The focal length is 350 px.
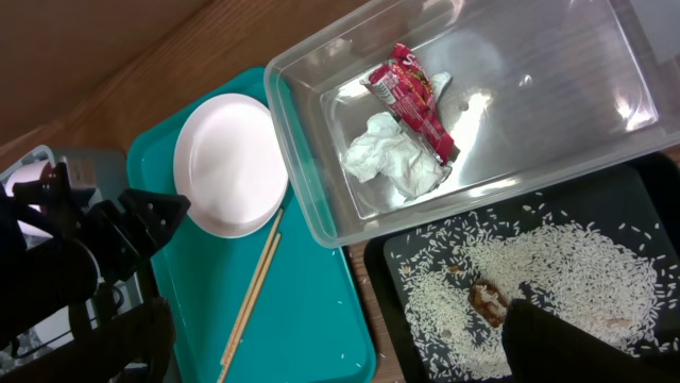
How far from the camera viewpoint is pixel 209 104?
46.3 cm

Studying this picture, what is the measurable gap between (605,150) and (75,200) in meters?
0.499

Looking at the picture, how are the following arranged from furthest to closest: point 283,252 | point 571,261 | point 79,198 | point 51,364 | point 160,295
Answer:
point 160,295 → point 283,252 → point 79,198 → point 571,261 → point 51,364

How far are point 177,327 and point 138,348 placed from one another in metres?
0.495

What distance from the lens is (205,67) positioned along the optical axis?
1.585ft

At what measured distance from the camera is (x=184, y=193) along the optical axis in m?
0.486

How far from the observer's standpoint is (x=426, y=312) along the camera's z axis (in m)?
0.372

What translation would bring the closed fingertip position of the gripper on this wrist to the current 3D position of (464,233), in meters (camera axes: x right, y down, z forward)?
(0.132, 0.010, 0.260)

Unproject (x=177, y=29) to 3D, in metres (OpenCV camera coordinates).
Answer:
(-0.233, -0.235, 0.501)

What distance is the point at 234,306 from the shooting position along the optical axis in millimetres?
473

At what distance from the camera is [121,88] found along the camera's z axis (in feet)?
1.810

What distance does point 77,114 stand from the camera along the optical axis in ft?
1.964

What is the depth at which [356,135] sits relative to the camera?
1.292ft

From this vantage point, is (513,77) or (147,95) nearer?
(513,77)

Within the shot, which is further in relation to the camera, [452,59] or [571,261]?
[452,59]

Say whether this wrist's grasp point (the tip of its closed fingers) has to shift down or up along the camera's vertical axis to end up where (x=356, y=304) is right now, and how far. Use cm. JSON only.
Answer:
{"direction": "down", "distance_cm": 9.6}

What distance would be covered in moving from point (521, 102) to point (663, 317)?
0.222 metres

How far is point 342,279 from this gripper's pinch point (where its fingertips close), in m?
0.321

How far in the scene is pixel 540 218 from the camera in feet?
1.077

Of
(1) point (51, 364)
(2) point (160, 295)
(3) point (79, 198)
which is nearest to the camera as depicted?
(1) point (51, 364)

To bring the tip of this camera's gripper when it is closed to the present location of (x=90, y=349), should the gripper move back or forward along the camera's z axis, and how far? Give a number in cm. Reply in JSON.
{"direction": "back", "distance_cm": 2.9}

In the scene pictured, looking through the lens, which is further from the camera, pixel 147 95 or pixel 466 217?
pixel 147 95

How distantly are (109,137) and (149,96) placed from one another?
0.363ft

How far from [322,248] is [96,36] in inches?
16.76

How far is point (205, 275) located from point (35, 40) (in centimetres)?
37.9

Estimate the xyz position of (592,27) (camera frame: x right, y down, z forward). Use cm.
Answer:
(22.9, -14.6, 30.6)

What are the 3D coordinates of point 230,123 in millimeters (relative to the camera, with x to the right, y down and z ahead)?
(-144, -89, 466)
